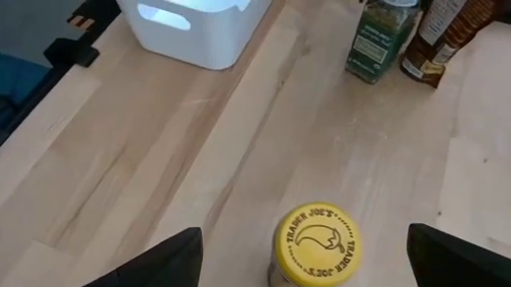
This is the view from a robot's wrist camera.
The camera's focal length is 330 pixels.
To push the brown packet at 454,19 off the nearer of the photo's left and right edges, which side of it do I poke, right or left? Left
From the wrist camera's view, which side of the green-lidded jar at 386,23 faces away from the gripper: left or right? Right
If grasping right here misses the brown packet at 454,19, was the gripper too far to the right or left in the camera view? Left
